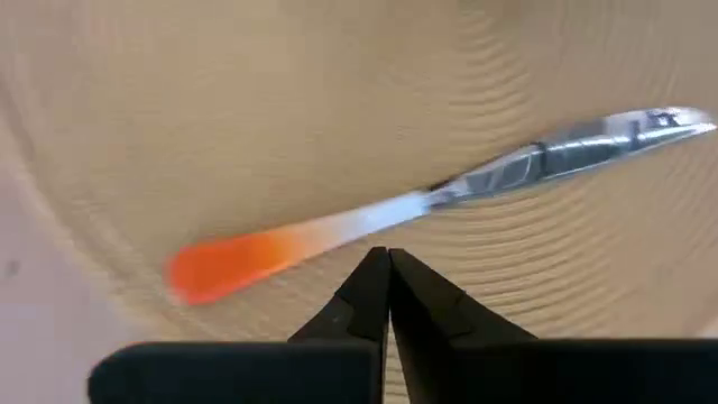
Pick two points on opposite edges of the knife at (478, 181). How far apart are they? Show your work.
Actual span ≈ 23.3 cm
Opposite edges: (170, 284), (696, 109)
Span in pixels = √((696 - 170)² + (284 - 109)²) = 554 px
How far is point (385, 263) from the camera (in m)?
0.093
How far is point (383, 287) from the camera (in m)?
0.078
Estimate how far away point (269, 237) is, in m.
0.138
